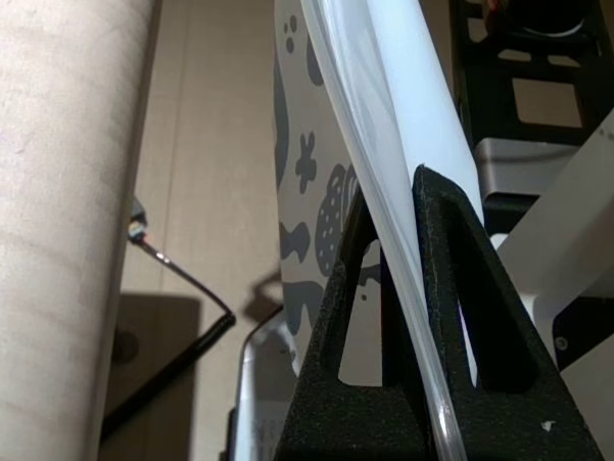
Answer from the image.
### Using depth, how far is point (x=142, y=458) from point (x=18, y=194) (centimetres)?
76.8

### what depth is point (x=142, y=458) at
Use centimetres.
92.6

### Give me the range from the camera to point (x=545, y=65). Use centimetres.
57.6

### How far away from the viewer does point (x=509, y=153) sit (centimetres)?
51.5

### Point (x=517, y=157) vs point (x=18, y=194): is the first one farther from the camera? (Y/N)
Y.

